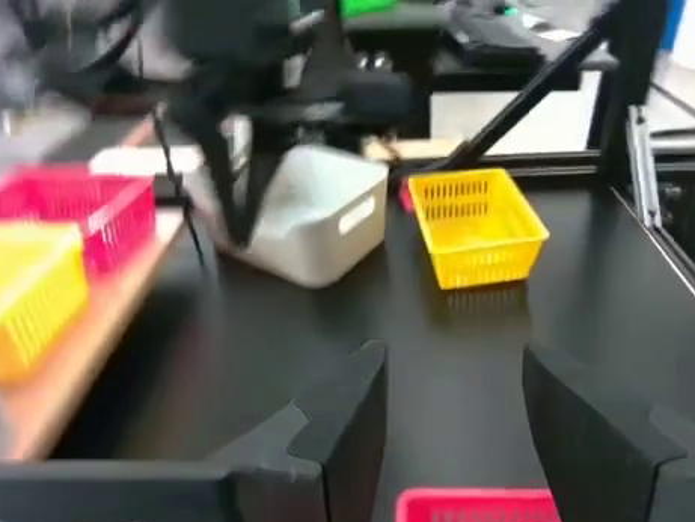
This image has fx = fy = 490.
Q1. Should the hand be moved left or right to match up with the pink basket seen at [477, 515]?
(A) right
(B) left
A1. A

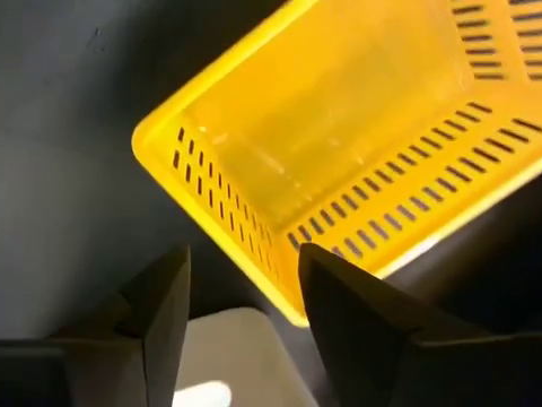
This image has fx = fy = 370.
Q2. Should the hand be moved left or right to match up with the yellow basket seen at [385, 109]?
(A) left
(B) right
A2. B

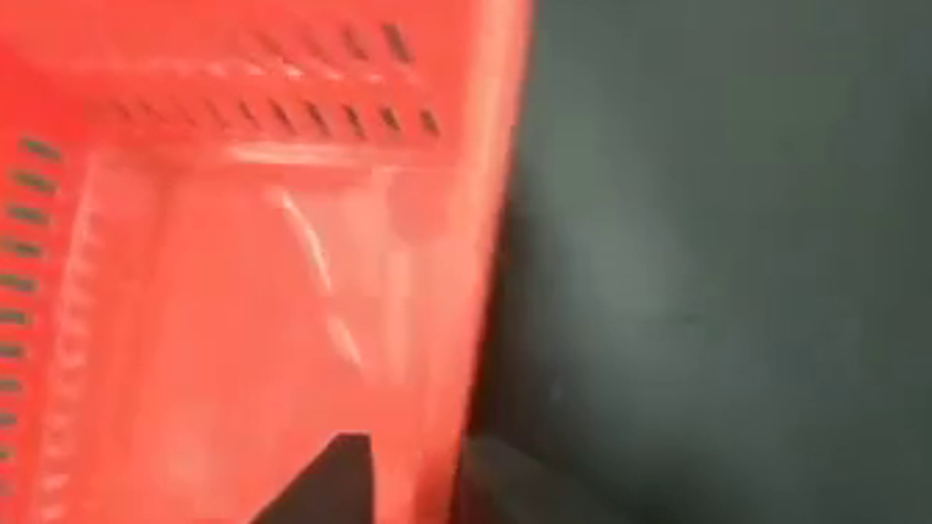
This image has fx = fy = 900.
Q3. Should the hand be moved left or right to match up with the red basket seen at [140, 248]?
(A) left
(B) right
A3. A

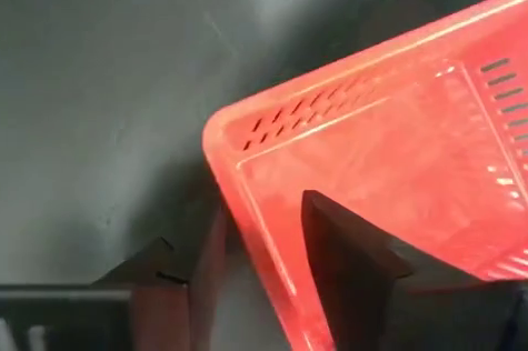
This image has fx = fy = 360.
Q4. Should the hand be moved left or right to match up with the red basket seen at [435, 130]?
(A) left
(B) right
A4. B

